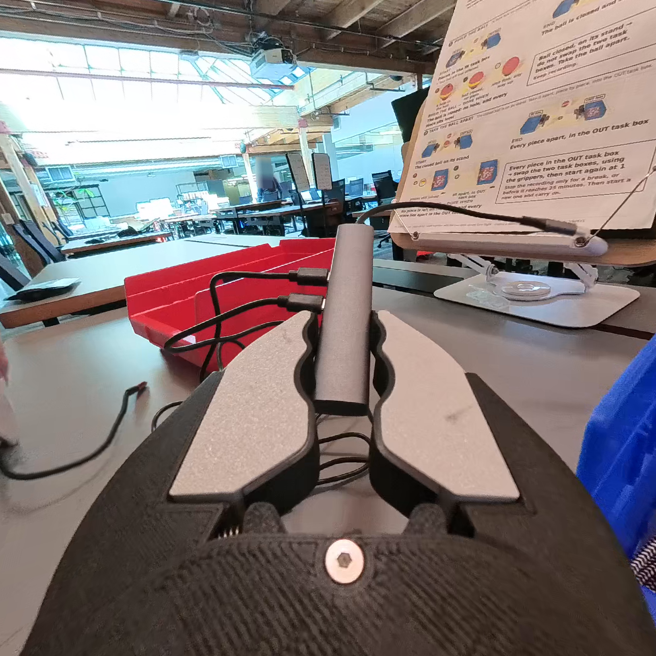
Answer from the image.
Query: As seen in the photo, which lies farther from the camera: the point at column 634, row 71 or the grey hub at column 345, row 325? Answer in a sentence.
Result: Of the pair the point at column 634, row 71 and the grey hub at column 345, row 325, the one farther out is the point at column 634, row 71.
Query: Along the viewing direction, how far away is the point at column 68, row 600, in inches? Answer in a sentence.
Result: The depth of the point at column 68, row 600 is 2.0 inches.
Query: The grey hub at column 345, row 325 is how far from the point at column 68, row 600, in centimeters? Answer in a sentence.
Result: The 3D distance between the point at column 68, row 600 and the grey hub at column 345, row 325 comes to 10.3 centimeters.
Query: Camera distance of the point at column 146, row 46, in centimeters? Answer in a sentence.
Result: The camera sees the point at column 146, row 46 at a depth of 434.4 centimeters.
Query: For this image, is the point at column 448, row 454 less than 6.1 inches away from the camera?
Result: Yes.
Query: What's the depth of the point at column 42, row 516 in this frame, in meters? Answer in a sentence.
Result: The point at column 42, row 516 is at a depth of 0.227 meters.
